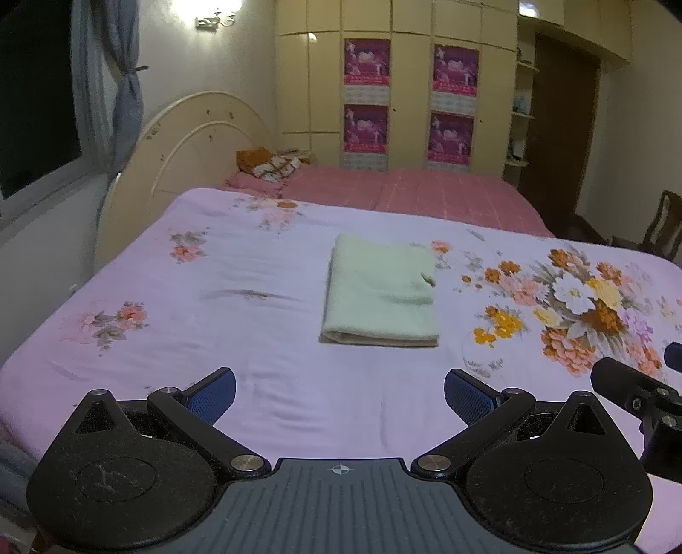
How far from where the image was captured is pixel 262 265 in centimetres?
65.2

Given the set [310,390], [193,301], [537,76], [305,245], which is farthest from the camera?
[537,76]

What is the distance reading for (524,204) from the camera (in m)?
1.721

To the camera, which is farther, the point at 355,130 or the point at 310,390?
the point at 355,130

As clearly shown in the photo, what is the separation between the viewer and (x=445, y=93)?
2166 mm

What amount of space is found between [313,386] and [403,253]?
1.177 ft

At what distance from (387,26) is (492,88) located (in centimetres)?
102.1

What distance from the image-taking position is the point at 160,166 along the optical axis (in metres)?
1.212

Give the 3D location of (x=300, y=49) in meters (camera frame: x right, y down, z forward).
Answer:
(-0.377, -2.099, 2.072)

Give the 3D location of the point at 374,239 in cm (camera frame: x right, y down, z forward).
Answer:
(6.9, -13.6, 74.6)

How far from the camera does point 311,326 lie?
534 mm

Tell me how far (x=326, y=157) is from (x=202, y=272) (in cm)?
237.2

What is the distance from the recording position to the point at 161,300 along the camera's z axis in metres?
0.552

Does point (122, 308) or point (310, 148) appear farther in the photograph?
point (310, 148)

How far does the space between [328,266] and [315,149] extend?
235.4cm

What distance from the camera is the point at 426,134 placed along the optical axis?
2411mm

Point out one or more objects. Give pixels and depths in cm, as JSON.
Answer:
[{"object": "lilac flowered bedspread", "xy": [213, 307], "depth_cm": 55.2}, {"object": "pale green cloth", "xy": [381, 294], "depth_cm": 57.3}]

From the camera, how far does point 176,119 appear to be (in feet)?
4.007
